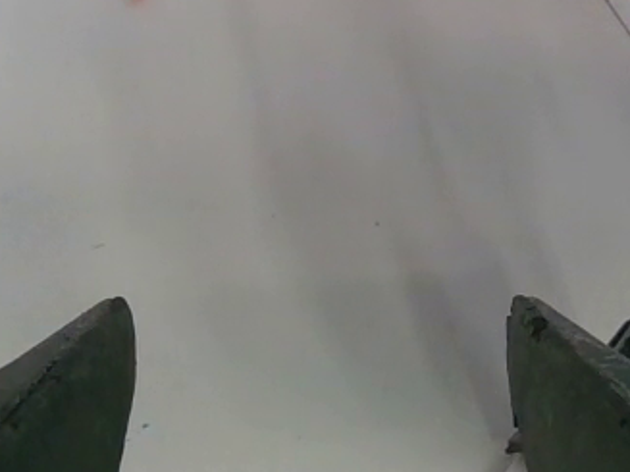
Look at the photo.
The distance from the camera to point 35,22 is 35cm.
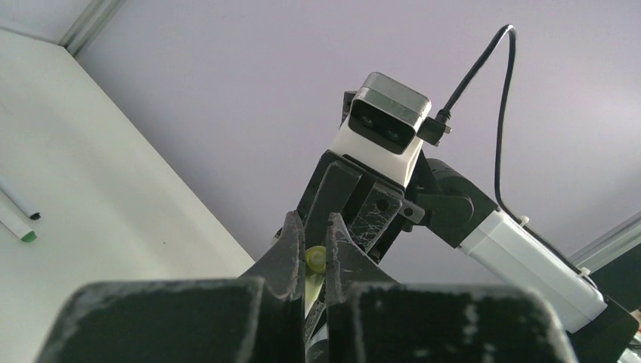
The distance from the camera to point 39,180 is 40cm.
